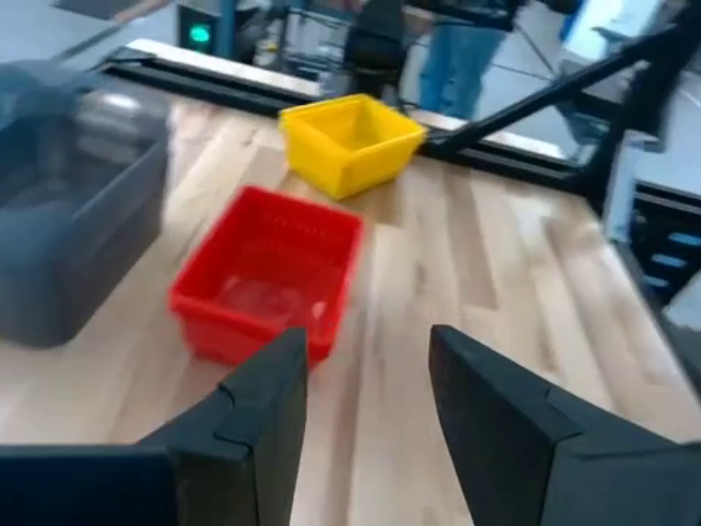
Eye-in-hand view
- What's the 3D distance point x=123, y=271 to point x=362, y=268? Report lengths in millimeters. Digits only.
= 218
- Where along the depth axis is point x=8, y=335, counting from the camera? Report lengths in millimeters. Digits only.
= 308
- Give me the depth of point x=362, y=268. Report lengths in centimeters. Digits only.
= 47.1
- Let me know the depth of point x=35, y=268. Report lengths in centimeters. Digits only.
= 27.1
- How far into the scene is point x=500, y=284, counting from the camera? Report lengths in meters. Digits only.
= 0.505
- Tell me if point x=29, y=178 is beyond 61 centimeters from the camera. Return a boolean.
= False
